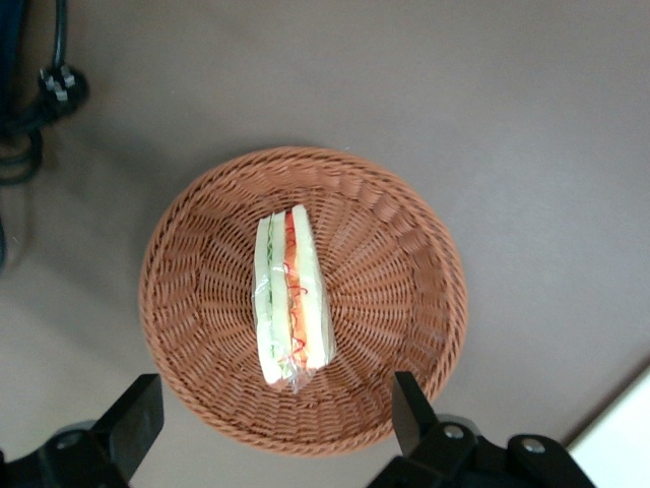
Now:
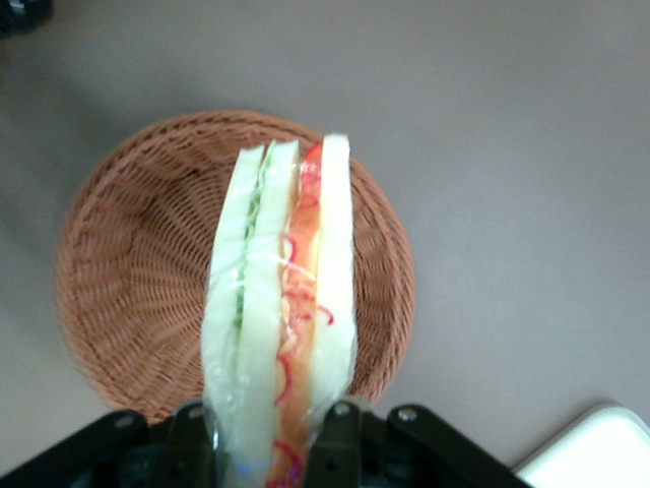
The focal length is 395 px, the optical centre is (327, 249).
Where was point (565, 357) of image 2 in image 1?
[619, 312]
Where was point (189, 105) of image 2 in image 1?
[223, 147]
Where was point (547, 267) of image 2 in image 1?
[587, 231]
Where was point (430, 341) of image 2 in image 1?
[485, 320]
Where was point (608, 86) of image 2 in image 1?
[621, 44]
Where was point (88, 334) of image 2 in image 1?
[178, 371]
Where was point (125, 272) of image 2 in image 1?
[196, 309]
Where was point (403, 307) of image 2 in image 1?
[455, 294]
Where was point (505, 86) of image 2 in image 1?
[516, 67]
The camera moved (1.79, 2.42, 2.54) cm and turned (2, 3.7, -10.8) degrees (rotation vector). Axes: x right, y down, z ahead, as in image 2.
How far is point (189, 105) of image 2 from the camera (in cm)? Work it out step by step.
In image 1: (223, 147)
Lens distortion: small
With the camera's turn undone = (223, 147) rotated by (-2, -3.7, 10.8) degrees = (217, 140)
Shift in y = 140 - 105 = 35 px
Pixels from centre = 140 - 249 = -109 px
Depth = (focal length * move down - pixels from centre * move ahead) / shift = (395 * 2.42 - (-109) * 2.54) / 35 = (955.9 - (-276.86)) / 35 = 1232.76 / 35 = 35.2 cm
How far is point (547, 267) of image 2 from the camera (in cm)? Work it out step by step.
In image 1: (587, 231)
Lens distortion: small
With the camera's turn undone = (587, 231) rotated by (-2, -3.7, 10.8) degrees = (550, 290)
Shift in y = 290 - 267 = 23 px
Pixels from centre = 290 - 249 = 41 px
Depth = (focal length * move down - pixels from centre * move ahead) / shift = (395 * 2.42 - 41 * 2.54) / 23 = (955.9 - 104.14) / 23 = 851.76 / 23 = 37.0 cm
